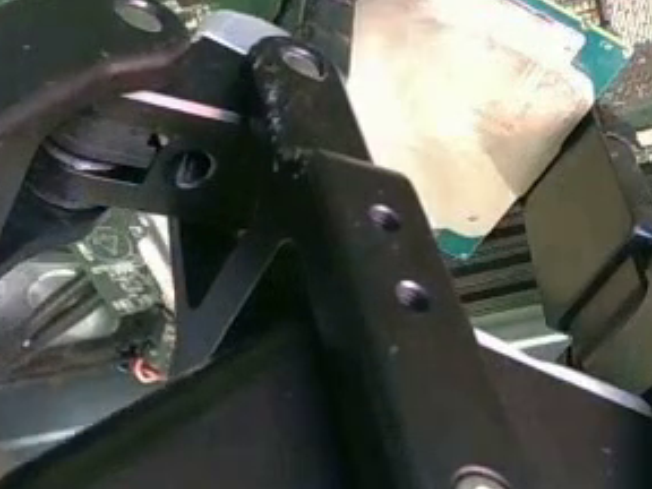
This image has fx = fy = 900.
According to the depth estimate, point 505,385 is 8.6cm from the camera.
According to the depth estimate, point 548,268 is 13.9cm from the camera.
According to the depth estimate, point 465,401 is 7.1cm from the camera.
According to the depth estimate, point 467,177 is 15.2cm from the camera.
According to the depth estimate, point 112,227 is 25.0cm from the camera.
